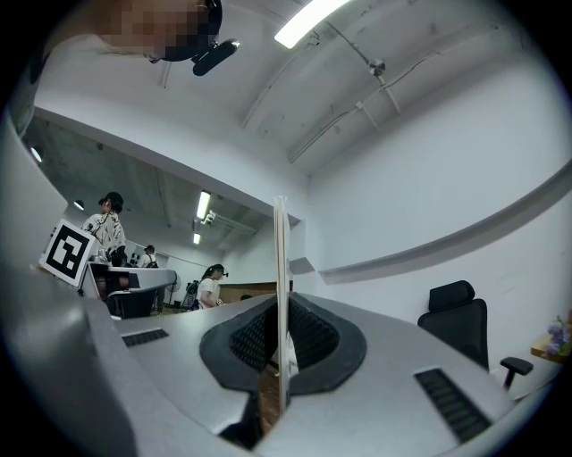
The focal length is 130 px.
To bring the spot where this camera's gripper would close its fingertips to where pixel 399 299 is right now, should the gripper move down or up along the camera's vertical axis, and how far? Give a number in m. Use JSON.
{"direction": "down", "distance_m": 0.542}

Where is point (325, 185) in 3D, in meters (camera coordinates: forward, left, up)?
(1.919, -0.564, 0.629)

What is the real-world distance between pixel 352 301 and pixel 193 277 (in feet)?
20.75

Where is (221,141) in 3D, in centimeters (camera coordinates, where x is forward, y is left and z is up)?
(141.4, 83.3, 107.5)

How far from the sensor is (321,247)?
5.202ft

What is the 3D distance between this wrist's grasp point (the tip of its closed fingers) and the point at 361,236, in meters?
1.32

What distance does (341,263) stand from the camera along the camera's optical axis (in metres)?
1.28

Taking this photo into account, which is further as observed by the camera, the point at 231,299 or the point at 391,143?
the point at 231,299

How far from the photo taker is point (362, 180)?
4.605 ft

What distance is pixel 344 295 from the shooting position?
1.26 meters

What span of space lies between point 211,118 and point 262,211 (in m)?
1.54

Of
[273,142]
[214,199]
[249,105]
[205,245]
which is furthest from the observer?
[205,245]

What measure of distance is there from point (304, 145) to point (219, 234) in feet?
14.33

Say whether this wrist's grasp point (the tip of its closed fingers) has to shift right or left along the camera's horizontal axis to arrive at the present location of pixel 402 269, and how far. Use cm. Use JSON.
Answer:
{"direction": "right", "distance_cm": 97.9}

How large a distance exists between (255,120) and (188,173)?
1.21 meters

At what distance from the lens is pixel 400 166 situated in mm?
1044

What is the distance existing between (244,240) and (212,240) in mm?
2088

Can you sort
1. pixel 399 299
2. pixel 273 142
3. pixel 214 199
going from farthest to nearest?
pixel 214 199, pixel 273 142, pixel 399 299

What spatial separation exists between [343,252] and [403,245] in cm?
57.2

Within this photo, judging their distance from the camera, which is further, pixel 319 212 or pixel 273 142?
pixel 273 142

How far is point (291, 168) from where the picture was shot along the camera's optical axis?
2126 mm

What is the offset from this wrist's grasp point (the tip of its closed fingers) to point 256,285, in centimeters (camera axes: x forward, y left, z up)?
(285.5, 73.8, -130.4)

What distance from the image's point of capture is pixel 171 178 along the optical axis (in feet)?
9.02

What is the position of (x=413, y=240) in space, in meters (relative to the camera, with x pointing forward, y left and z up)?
(0.808, -0.960, -0.102)

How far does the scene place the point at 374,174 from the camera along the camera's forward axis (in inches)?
50.90

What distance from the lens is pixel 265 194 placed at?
1570 millimetres

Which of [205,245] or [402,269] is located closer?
[402,269]
